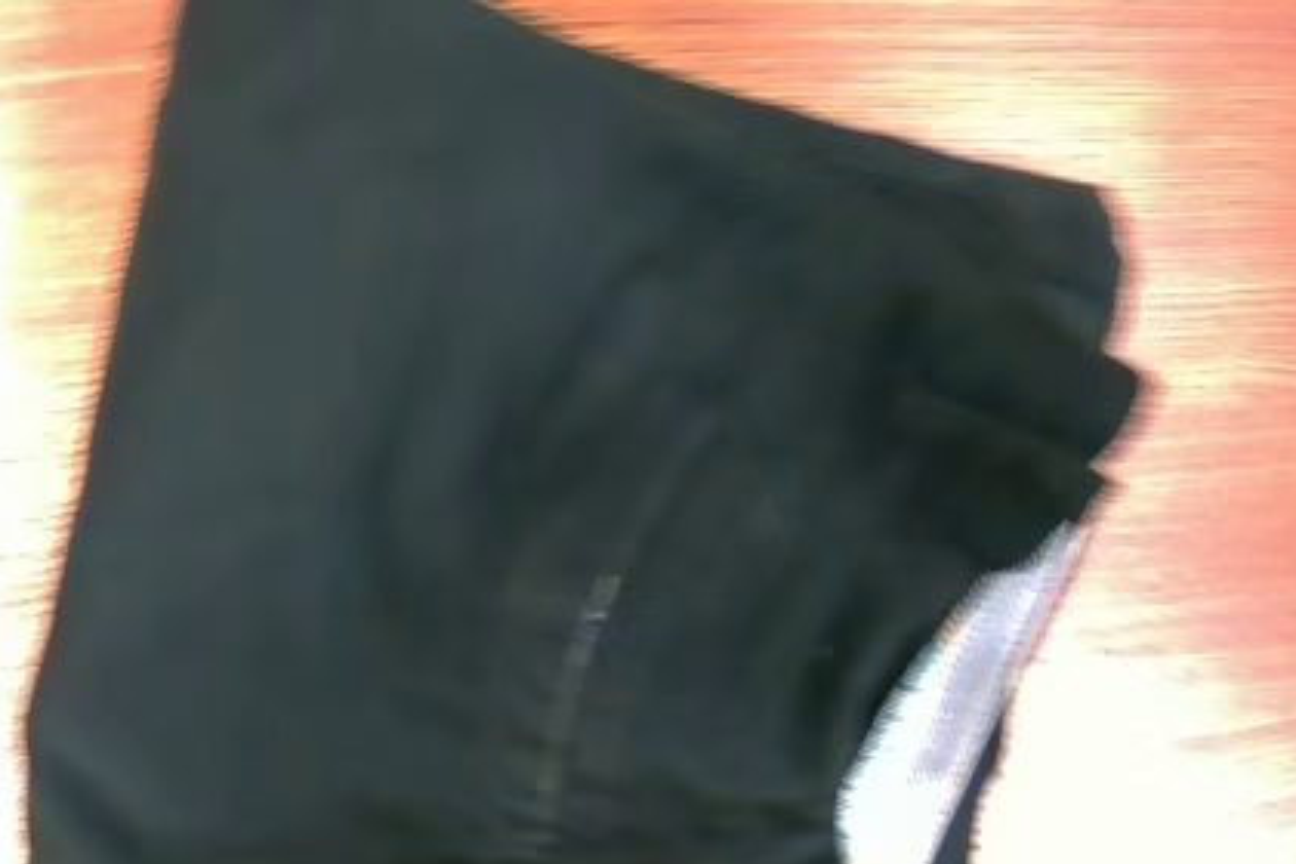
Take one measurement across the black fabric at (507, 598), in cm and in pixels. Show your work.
Actual size: about 22.9 cm
Edges: (81, 504), (894, 684)
Size in pixels = sqrt((894 - 81)^2 + (684 - 504)^2) = 833 px
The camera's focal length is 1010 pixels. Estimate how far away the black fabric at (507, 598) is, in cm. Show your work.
Depth = focal length * actual size / size in pixels = 1010 * 22.9 / 833 = 27.8 cm
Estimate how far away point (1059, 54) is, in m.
0.284
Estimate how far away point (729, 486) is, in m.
0.277
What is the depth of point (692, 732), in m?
0.289
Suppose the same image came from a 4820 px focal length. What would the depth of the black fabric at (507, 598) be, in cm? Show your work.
Depth = focal length * actual size / size in pixels = 4820 * 22.9 / 833 = 132.5 cm
